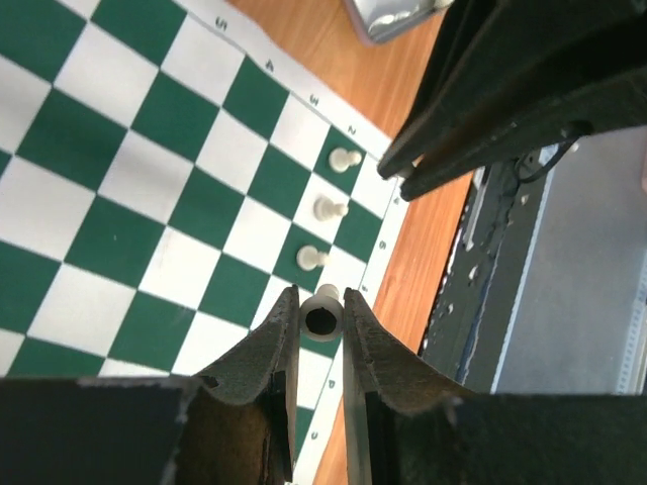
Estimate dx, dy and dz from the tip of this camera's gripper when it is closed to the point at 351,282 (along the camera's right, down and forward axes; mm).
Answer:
(21, 10, 172)

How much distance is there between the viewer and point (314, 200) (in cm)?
29.7

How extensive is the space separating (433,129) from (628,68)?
65 mm

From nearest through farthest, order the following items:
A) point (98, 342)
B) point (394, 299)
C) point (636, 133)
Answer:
point (98, 342)
point (394, 299)
point (636, 133)

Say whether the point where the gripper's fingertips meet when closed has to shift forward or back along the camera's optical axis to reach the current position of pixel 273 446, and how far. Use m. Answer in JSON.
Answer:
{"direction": "back", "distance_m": 0.097}

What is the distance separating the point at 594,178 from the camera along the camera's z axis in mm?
565

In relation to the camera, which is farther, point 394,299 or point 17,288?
point 394,299

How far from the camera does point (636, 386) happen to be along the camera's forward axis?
0.700 meters

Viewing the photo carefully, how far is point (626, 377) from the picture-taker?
0.669 metres

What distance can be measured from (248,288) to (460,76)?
176 mm

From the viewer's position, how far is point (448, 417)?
3.5cm

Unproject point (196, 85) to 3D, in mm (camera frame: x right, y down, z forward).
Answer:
(-71, -87, 244)

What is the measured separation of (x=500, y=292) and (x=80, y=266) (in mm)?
376

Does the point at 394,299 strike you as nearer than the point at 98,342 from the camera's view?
No

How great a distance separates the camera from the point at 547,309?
50.3 cm

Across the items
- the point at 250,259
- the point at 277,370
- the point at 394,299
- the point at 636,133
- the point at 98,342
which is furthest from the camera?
the point at 636,133

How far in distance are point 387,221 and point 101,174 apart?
20.3 cm

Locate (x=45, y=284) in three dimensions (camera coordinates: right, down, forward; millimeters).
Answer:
(-131, 20, 206)

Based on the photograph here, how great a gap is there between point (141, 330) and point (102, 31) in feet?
0.500

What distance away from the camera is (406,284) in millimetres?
359

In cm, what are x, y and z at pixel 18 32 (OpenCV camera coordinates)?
(-13.6, -9.4, 19.5)

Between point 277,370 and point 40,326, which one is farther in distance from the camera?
point 40,326

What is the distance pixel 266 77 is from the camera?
27.0 centimetres

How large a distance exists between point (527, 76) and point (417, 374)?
11.6 centimetres

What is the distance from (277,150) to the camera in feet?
0.910

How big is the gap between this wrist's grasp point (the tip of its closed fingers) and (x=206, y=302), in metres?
0.126

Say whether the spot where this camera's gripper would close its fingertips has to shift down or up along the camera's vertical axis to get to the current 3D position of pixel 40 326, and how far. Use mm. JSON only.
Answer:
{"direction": "down", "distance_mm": 21}
